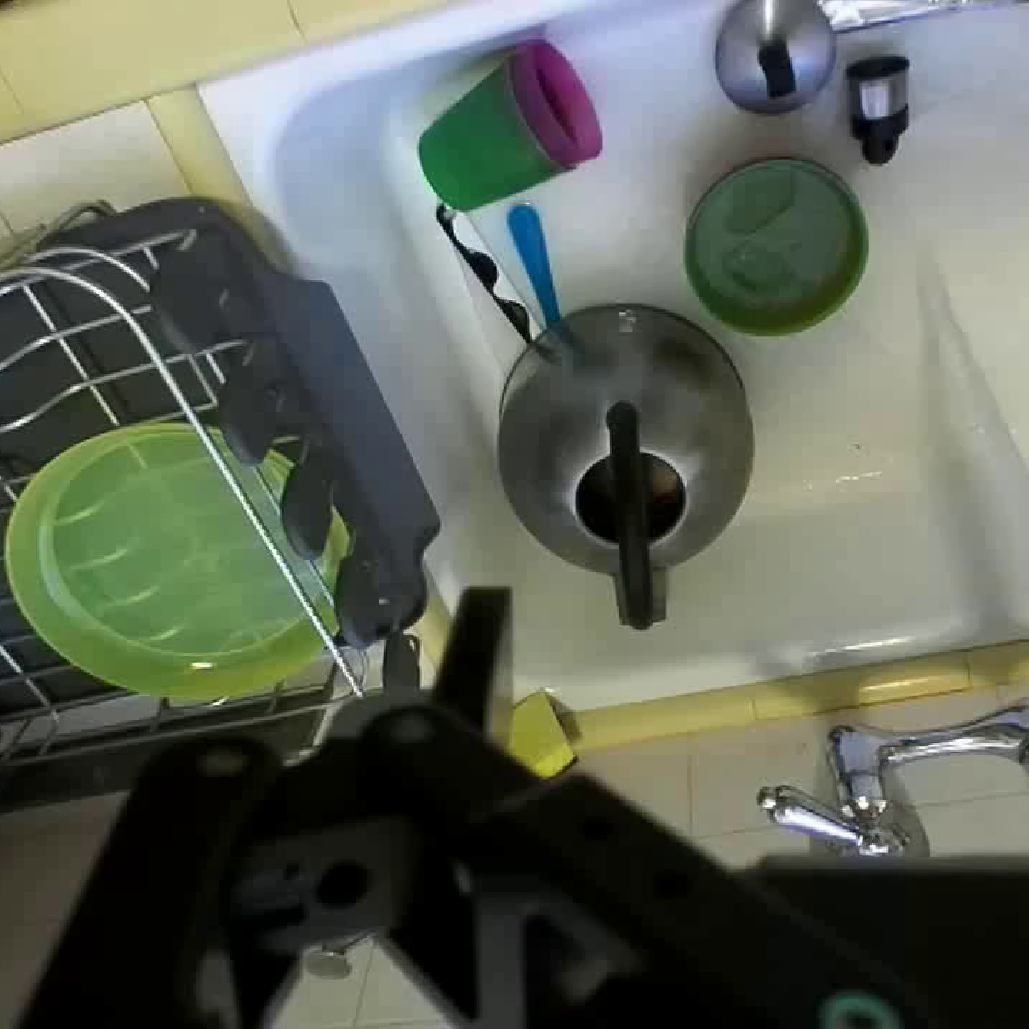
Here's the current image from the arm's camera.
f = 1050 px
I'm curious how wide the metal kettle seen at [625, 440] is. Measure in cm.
19.0 cm

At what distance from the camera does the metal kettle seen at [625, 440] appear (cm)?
63.0 cm

